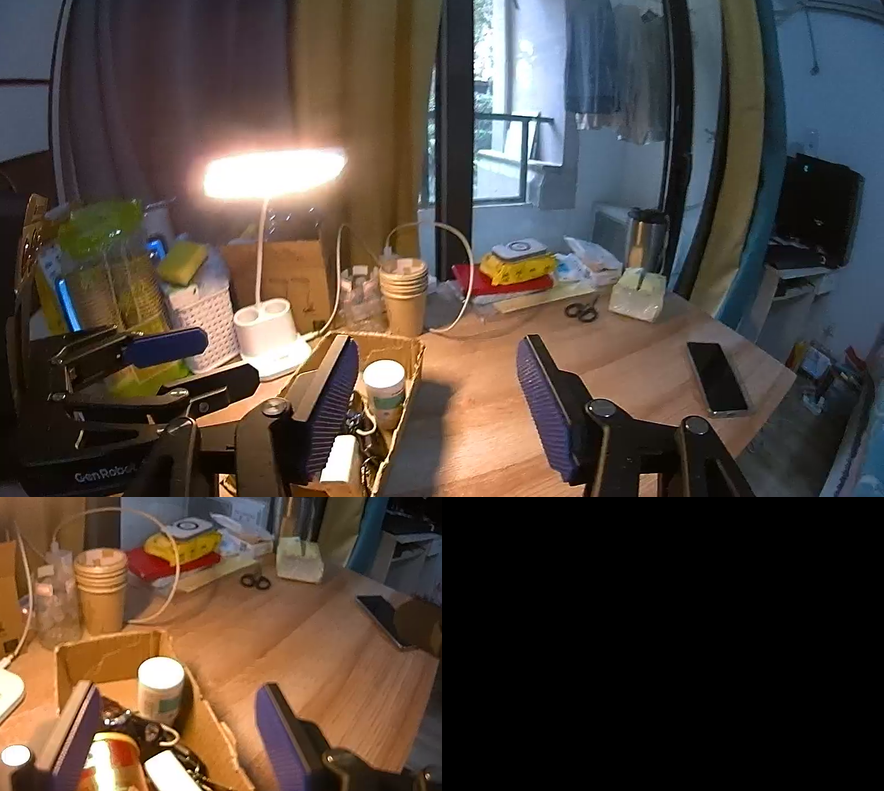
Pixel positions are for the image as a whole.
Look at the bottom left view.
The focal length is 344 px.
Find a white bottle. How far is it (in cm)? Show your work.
Position in the image: (160, 686)
Endpoints: (137, 687), (183, 693)
Size in pixels = √((183 − 137)² + (693 − 687)²) = 46 px
Real size ≈ 4.3 cm
Depth = focal length × real size / size in pixels = 344 × 4.3 / 46 = 32.2 cm
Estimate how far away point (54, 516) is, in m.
0.530
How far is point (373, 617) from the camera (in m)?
0.544
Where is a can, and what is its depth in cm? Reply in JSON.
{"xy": [116, 789], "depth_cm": 21.4}
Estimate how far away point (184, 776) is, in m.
0.247
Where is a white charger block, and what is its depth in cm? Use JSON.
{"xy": [177, 782], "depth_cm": 24.2}
